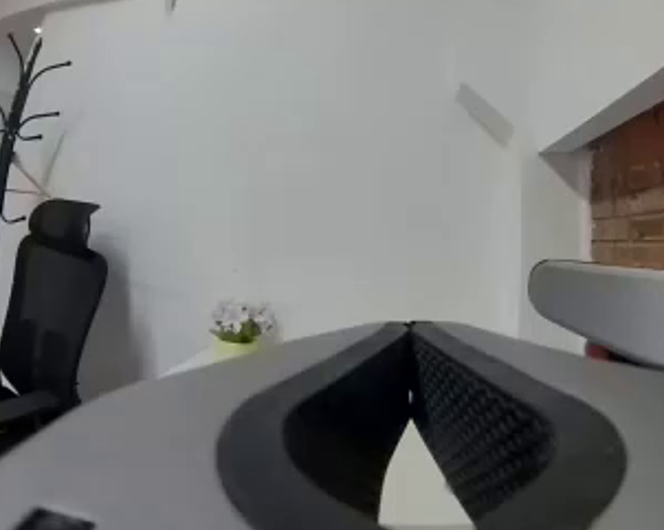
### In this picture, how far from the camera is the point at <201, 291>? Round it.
122 cm

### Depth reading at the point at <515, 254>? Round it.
87 cm

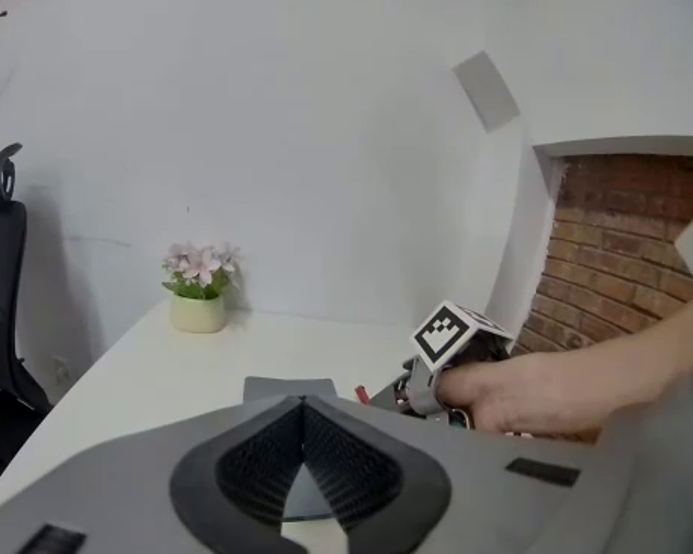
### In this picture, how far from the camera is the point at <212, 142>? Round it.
47 cm

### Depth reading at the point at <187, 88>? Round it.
41 cm

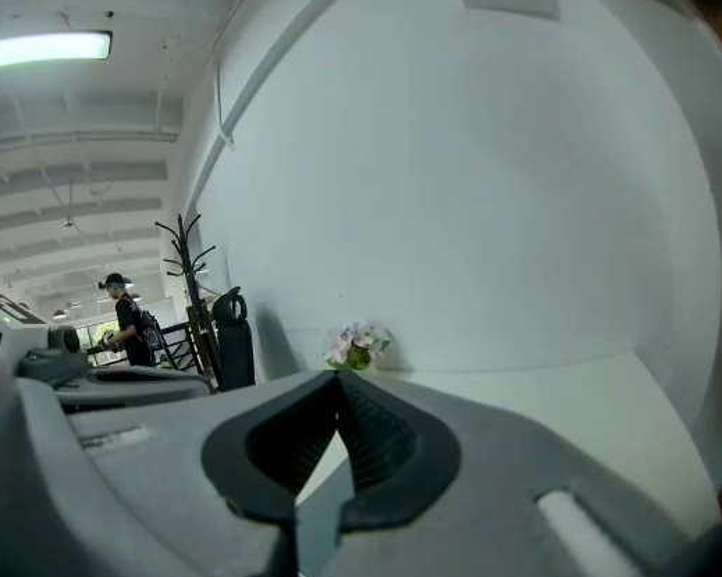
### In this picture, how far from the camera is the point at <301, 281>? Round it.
84 cm

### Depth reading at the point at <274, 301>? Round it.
101 cm

